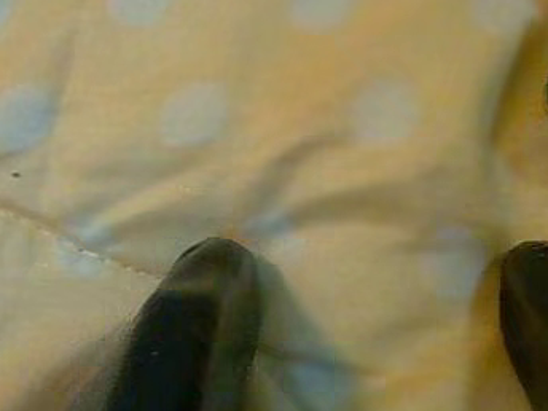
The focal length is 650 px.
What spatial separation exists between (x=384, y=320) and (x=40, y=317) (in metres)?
0.054

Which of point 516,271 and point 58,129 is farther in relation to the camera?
point 58,129

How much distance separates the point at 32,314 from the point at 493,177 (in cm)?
7.7

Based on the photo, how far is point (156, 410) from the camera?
6.3 centimetres

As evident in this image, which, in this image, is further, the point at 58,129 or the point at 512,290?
the point at 58,129

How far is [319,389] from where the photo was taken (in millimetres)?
101

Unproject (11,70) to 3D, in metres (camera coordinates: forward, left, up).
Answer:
(0.120, 0.046, 0.024)

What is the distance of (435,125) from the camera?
0.105 m

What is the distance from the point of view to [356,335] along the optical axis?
10.1 centimetres

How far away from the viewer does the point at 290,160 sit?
0.108 meters

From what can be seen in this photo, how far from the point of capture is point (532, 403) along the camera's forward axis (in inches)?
3.53

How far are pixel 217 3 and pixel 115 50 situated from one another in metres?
0.020

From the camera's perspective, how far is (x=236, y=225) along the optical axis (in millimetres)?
109

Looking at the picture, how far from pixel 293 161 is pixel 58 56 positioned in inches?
1.87

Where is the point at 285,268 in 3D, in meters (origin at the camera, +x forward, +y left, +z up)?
(0.105, -0.002, -0.010)

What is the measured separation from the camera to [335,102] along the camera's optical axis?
0.360ft

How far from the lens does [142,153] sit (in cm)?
11.2

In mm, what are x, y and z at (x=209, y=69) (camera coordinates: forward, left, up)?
(115, 11, 24)

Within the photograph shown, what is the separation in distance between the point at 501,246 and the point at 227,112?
5.1cm

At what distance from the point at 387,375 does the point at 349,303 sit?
0.041 feet
